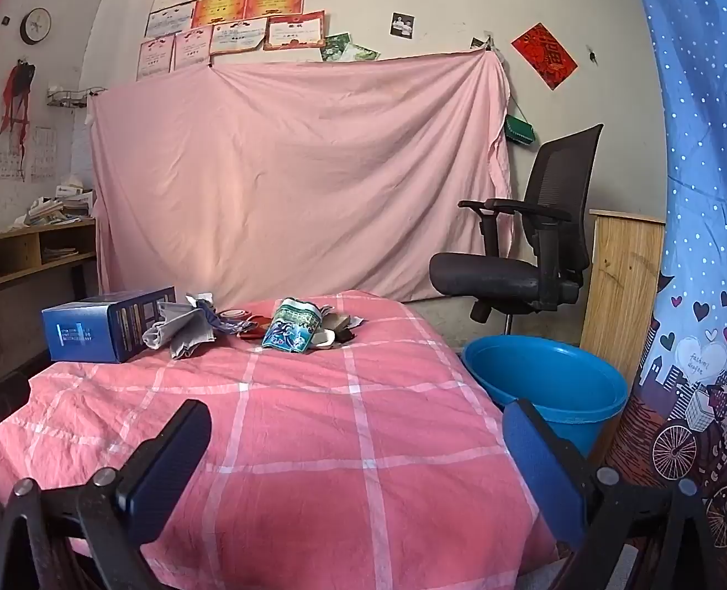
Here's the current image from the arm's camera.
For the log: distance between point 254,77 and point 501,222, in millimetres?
1237 mm
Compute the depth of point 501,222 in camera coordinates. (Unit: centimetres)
134.5 cm
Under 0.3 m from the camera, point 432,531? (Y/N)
Y
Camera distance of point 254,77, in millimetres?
1199 mm
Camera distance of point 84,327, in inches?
12.5 in
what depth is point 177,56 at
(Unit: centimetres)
113.1 cm
